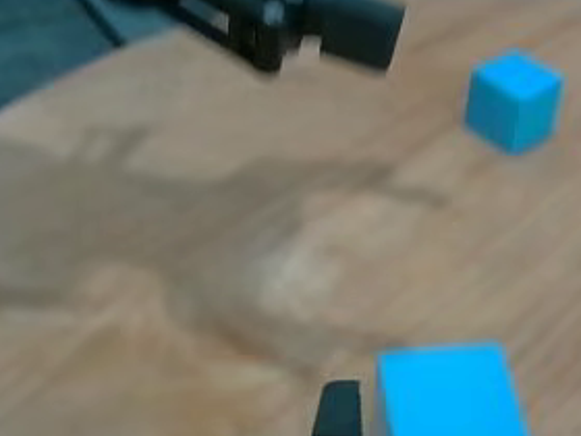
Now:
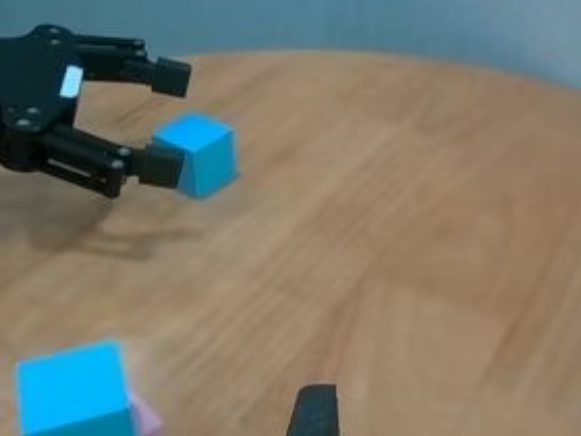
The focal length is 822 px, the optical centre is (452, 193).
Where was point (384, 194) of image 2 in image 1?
out of view
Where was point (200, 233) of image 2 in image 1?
[516, 198]
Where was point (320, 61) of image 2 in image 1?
out of view
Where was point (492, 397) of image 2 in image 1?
out of view
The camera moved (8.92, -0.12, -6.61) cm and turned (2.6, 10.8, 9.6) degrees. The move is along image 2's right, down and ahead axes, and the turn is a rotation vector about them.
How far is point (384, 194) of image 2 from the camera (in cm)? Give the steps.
In image 1: out of view, so can't triangulate
Depth ≈ 45.3 cm
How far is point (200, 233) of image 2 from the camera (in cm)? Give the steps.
In image 1: (516, 198)
Lens distortion: small
Corrected for the turn = (516, 198) rotated by (-2.6, -10.8, -9.6) degrees = (364, 238)
Disparity in x = 364 - 200 = 164 px
Pixels from centre = 364 - 452 = -88 px
Depth = (focal length · move right - pixels from centre · move ahead) / disparity = (822 · 8.92 - (-88) · (-6.61)) / 164 = (7332.24 - 581.68) / 164 = 6750.56 / 164 = 41.2 cm
